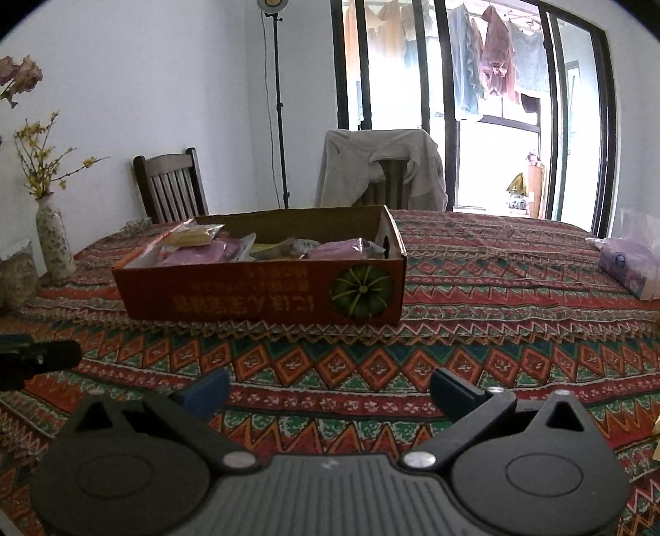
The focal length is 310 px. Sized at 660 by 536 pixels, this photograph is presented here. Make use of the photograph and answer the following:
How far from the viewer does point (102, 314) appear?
338 mm

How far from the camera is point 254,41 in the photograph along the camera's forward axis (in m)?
1.439

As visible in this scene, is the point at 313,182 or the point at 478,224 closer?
the point at 478,224

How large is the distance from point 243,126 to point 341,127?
0.636 m

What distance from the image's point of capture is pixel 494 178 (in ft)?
10.335

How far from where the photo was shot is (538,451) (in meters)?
0.050

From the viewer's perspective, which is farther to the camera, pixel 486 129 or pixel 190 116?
pixel 486 129

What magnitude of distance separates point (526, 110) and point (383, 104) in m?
2.329

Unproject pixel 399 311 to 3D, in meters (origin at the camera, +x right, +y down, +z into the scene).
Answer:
(0.065, 0.013, 0.288)

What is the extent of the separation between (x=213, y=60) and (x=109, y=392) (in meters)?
1.691

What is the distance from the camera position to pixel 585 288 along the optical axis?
334 millimetres

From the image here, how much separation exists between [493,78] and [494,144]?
0.894 m

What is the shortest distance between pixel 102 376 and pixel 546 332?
453 mm

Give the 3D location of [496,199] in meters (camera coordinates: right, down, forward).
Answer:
(2.067, -1.225, 3.284)

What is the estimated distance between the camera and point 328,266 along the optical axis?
268 mm

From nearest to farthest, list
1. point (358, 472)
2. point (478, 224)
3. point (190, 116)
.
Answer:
point (358, 472), point (478, 224), point (190, 116)

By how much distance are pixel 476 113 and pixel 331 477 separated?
2773mm

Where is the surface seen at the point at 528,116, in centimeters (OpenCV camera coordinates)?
(242.4, -222.7, 269.1)

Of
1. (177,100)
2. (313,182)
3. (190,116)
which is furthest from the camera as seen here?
(313,182)

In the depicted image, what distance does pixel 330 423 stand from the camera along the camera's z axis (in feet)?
0.643

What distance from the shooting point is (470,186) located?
321.2 centimetres

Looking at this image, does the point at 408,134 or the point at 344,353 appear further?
the point at 408,134

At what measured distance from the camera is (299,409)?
0.685 ft
